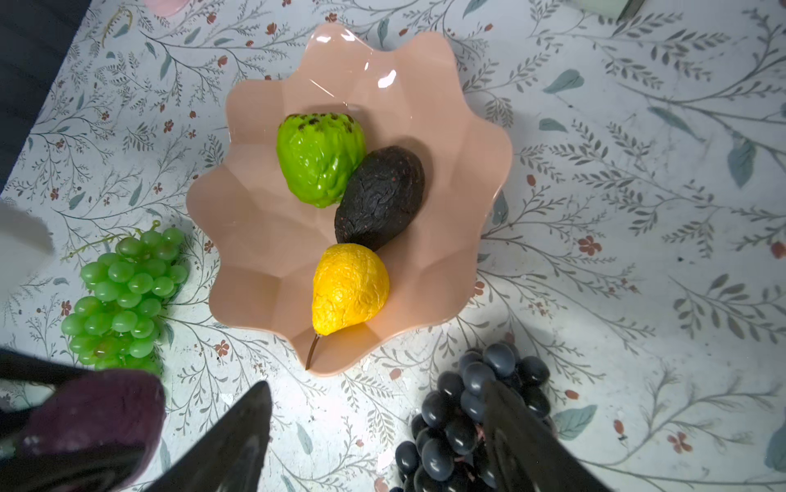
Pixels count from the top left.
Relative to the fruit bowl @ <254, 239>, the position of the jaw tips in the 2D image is lower.
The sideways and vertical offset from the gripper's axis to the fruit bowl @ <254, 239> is 115 mm left and 21 mm down.
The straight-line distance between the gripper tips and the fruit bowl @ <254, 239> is 197 mm.
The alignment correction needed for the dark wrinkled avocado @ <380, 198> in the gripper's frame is 1 mm left and 24 mm up.
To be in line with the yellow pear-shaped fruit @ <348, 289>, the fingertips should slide 23 mm left.
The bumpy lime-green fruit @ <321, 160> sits 206 mm from the camera.
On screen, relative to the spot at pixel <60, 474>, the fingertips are higher.
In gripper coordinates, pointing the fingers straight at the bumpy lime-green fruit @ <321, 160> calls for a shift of 46 mm left and 46 mm up.
